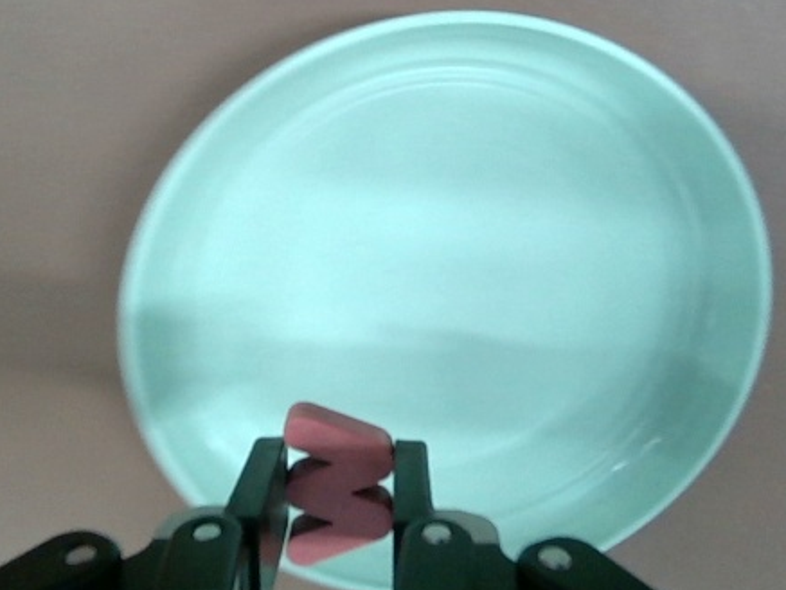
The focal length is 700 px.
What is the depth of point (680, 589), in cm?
28.8
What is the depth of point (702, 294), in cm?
22.8
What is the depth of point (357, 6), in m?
0.204
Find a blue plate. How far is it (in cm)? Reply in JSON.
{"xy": [466, 231], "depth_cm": 22.5}
